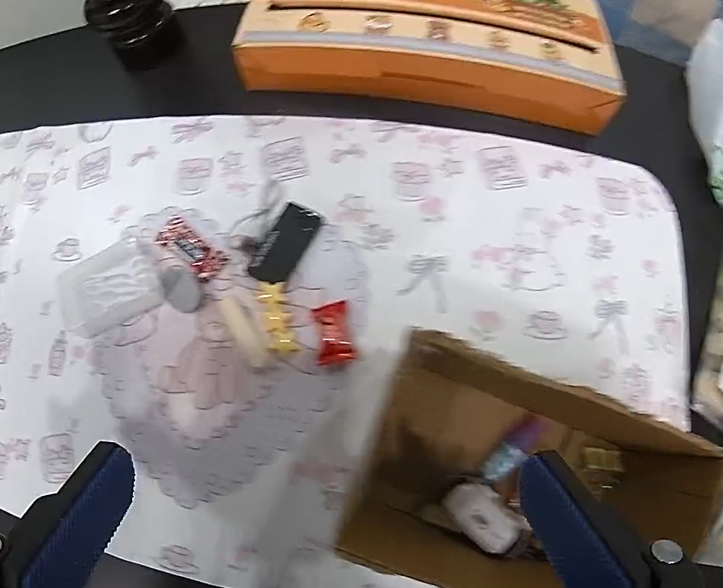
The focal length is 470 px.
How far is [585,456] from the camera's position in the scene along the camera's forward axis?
284mm

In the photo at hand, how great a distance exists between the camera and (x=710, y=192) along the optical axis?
0.374 metres

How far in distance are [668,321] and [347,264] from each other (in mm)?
268

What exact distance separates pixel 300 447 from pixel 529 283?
0.676 feet

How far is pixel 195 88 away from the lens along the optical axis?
393 mm

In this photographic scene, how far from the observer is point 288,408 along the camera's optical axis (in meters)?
0.314

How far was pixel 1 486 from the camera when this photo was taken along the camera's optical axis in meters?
0.280

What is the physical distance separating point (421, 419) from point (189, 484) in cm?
17.2

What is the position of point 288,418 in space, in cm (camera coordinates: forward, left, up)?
(31.3, 5.1, -8.6)

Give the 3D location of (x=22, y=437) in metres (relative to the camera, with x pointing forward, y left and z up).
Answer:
(0.298, 0.282, -0.116)

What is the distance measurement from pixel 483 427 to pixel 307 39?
0.319 metres

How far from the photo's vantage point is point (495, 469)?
11.14 inches

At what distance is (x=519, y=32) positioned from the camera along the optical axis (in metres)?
0.349

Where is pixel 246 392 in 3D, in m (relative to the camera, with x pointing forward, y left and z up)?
(0.318, 0.081, -0.070)

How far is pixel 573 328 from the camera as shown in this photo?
0.332m

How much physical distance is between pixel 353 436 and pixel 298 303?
102mm

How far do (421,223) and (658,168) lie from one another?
262mm

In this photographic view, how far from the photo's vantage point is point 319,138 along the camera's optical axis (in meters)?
0.372
